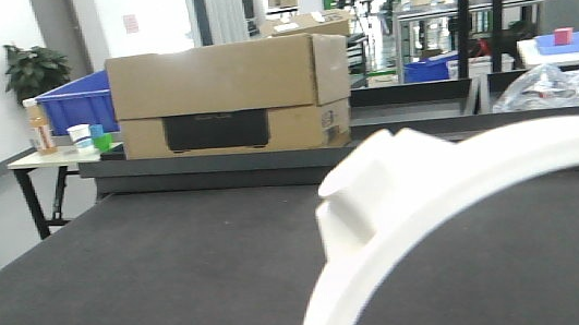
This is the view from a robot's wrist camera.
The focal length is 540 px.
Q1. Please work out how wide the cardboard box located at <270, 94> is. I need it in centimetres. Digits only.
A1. 21.1

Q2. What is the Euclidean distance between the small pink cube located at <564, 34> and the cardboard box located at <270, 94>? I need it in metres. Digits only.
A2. 1.577

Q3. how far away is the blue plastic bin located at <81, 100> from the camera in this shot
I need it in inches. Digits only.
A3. 71.7

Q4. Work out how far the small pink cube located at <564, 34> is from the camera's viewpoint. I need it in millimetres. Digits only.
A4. 2116

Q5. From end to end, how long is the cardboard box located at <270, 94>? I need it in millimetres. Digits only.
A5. 506

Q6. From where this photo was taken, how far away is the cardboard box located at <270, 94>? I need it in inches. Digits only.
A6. 41.6

